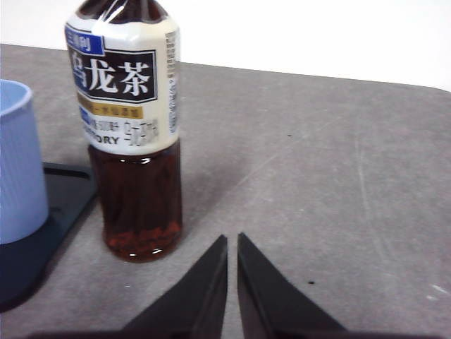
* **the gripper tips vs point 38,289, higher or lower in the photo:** higher
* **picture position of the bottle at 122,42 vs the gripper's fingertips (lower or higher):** higher
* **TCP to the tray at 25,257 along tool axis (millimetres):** 94
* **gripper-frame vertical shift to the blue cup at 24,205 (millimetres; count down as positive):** 39
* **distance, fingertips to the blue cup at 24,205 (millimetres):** 191
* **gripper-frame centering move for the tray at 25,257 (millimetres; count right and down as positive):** -154, 76
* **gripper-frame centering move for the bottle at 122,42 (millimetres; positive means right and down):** -55, -73
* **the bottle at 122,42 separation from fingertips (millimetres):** 114
